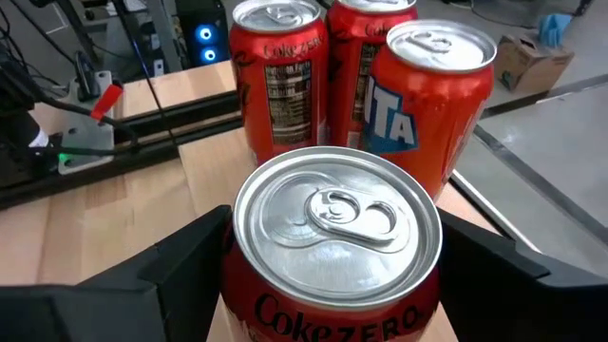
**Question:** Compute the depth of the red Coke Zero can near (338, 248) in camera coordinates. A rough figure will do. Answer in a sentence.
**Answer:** From the lens, the red Coke Zero can near (338, 248) is about 75 mm away.

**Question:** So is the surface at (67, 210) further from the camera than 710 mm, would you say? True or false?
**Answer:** False

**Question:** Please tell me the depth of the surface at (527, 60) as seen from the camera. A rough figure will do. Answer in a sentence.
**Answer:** Along the camera's viewing axis, the surface at (527, 60) is 1683 mm out.

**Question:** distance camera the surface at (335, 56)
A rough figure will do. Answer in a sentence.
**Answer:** From the viewpoint of this photo, the surface at (335, 56) is 210 mm away.

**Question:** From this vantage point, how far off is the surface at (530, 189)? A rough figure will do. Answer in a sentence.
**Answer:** The camera sees the surface at (530, 189) at a depth of 1349 mm.

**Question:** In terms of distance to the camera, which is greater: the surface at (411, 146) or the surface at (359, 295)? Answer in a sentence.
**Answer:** Comparing how far the surface at (411, 146) and the surface at (359, 295) are from the camera, the farther is the surface at (411, 146).

